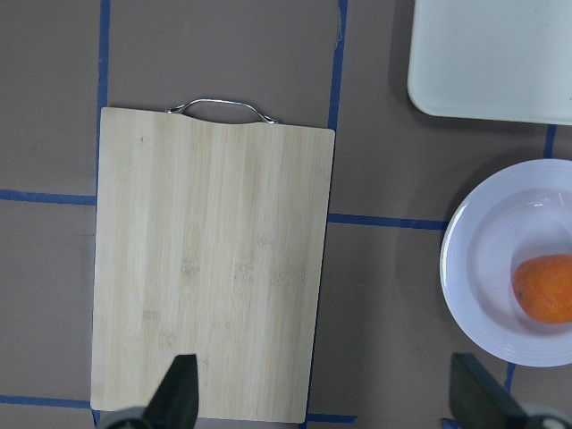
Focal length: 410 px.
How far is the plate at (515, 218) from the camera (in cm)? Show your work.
Physical span ≈ 21.1 cm
Edge pixels: (505, 168), (505, 360)
Apparent span = 360 − 168 = 192 px
Depth = focal length × physical span / apparent span = 410 × 21.1 / 192 = 45.1 cm
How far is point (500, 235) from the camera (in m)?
0.448
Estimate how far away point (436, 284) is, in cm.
47.4
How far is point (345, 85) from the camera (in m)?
0.437
